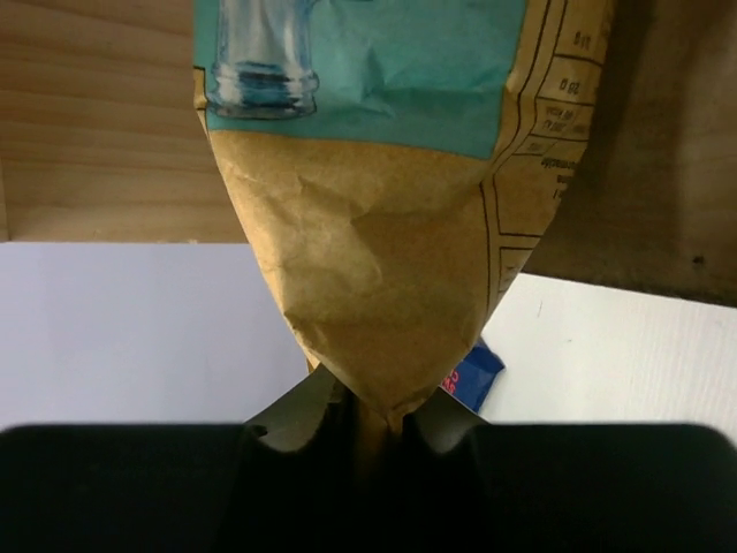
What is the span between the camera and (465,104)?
0.293 feet

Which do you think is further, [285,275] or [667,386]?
[667,386]

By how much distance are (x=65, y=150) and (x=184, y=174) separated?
5.6 centimetres

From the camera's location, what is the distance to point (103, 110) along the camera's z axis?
225 mm

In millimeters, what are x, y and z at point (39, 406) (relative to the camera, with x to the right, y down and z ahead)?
(-480, 179, 641)

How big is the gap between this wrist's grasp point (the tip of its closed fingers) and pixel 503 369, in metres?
0.39

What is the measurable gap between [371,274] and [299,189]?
0.073 feet

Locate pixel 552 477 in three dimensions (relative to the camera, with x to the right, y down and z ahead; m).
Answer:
(0.012, 0.014, 0.031)

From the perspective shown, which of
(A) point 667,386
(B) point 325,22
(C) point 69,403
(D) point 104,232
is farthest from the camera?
(C) point 69,403

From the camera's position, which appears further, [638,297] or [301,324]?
[638,297]

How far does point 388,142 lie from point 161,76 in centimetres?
19.9

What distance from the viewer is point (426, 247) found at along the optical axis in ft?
0.30

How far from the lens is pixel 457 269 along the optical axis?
0.09 meters

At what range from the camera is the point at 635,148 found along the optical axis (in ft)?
0.37

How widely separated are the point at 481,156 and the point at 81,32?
0.23m

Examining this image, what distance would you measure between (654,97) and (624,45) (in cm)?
1.7

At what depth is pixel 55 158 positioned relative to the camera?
0.723ft

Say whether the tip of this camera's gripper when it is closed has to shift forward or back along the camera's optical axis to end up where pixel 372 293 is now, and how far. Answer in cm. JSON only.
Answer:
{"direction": "back", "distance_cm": 6.0}

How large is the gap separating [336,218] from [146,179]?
190 mm

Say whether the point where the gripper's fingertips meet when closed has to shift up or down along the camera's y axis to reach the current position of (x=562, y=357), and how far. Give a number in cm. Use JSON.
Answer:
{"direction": "down", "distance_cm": 5.2}

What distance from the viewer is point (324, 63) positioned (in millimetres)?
86

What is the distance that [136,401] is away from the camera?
0.69 meters

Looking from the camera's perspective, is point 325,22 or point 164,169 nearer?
point 325,22

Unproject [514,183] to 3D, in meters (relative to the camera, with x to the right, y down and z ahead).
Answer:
(0.031, -0.021, 0.098)

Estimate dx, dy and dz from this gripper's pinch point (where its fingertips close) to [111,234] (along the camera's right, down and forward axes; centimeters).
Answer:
(-13.5, -4.4, 8.5)

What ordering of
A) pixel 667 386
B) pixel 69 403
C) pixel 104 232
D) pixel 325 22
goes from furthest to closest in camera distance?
pixel 69 403 → pixel 667 386 → pixel 104 232 → pixel 325 22

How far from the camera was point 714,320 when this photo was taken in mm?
293
